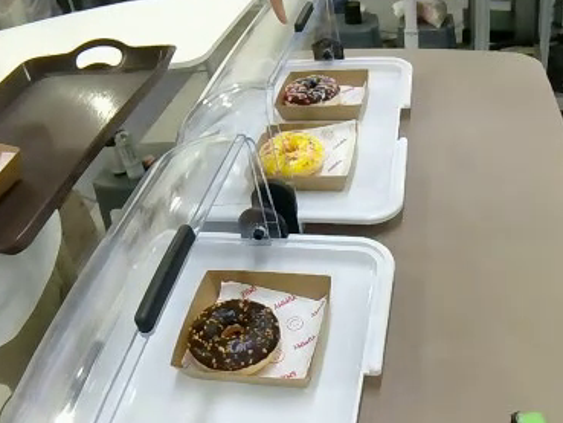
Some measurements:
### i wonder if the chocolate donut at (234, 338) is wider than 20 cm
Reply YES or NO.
NO

